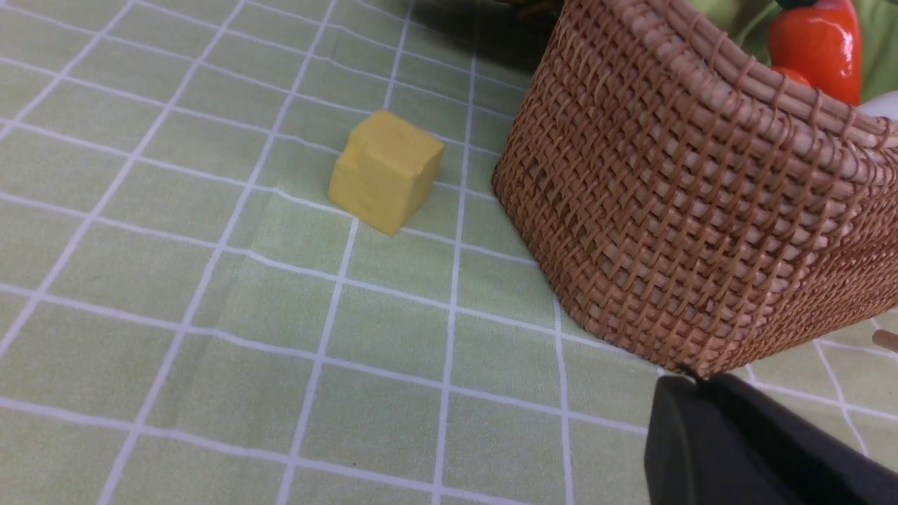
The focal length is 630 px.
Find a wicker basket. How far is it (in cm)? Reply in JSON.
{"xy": [697, 181], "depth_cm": 21.4}
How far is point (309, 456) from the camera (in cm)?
19.8
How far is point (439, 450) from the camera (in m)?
0.214
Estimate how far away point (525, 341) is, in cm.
25.9
